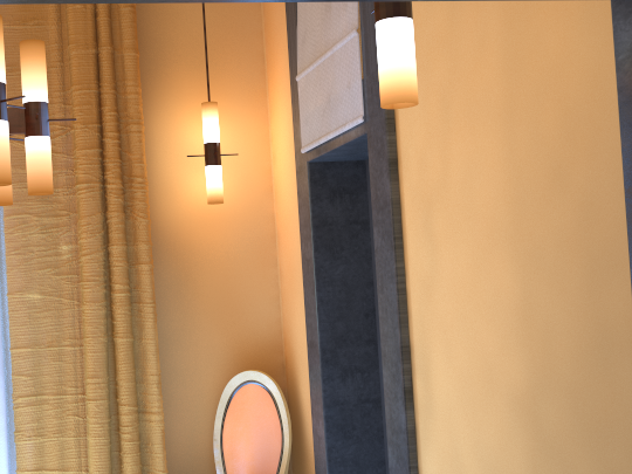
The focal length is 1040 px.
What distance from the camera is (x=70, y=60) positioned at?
5.27 metres

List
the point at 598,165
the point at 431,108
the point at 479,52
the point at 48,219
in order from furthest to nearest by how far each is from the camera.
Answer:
the point at 48,219 → the point at 431,108 → the point at 479,52 → the point at 598,165

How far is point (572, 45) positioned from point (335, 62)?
1.81m

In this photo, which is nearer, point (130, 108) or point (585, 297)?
point (585, 297)

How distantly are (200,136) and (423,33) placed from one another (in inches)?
87.6

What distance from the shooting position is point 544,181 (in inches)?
114

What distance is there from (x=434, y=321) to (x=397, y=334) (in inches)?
10.9

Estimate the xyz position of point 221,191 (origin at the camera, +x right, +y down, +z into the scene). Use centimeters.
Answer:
(-49, -24, 541)

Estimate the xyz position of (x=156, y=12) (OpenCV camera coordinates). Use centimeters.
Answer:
(-87, -122, 560)

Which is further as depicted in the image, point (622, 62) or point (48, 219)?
point (48, 219)

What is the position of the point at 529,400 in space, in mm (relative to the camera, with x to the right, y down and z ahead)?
(608, 470, 3025)

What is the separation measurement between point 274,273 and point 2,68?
2.73 m

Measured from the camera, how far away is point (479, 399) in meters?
3.35

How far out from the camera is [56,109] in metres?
5.27

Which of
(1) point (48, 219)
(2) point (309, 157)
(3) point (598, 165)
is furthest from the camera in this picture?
(1) point (48, 219)

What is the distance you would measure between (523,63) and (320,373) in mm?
2318

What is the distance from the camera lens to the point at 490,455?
3.28 metres

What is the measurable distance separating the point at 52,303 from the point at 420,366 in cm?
223

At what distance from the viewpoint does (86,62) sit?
5265 mm

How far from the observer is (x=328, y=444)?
4.89 metres

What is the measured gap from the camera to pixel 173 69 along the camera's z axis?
5613 mm

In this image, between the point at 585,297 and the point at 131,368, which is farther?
the point at 131,368

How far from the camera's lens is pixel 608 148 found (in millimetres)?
2587
